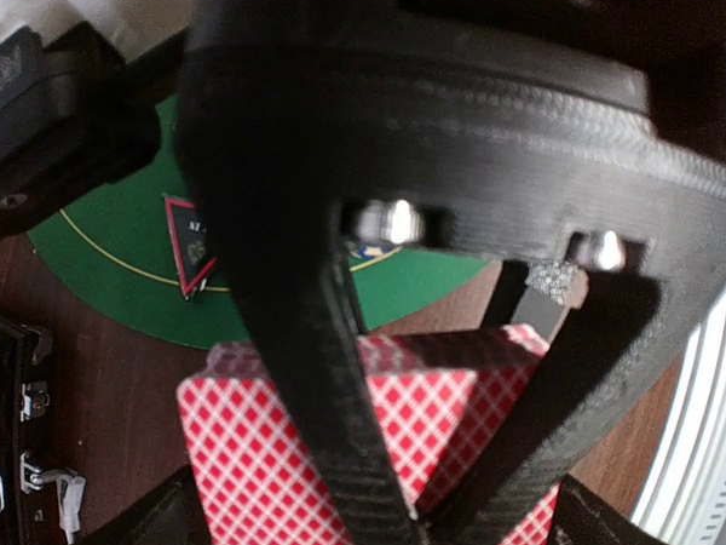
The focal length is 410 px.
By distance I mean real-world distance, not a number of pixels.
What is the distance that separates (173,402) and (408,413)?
0.22 meters

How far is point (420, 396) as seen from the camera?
0.06 metres

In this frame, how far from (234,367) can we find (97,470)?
10.57 inches

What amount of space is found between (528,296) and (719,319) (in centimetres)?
28.5

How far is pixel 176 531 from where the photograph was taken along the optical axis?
7.0 centimetres

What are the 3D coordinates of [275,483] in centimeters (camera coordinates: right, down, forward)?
(-1.5, 3.5, 6.1)

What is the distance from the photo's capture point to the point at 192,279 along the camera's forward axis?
22.2 cm

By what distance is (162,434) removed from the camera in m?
0.23

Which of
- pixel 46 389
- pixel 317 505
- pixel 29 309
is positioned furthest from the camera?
pixel 29 309

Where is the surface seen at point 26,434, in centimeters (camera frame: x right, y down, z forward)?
(-22.6, 10.5, 19.2)

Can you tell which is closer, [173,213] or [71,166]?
[71,166]

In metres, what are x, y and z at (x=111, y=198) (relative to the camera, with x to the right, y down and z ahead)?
(-0.169, -0.051, 0.236)

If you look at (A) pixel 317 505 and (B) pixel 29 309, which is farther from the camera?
(B) pixel 29 309

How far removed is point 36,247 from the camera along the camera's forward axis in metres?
0.23

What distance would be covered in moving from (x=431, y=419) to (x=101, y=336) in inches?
10.09

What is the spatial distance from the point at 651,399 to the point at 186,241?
0.33 meters

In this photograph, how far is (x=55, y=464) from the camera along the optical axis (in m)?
0.22

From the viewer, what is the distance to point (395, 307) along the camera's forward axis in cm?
23.2

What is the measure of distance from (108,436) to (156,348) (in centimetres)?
8.0

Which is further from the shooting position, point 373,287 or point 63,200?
point 373,287

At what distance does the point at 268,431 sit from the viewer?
6.0 cm

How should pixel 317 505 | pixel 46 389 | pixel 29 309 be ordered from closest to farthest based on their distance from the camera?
pixel 317 505, pixel 46 389, pixel 29 309

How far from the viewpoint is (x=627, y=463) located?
0.23 meters
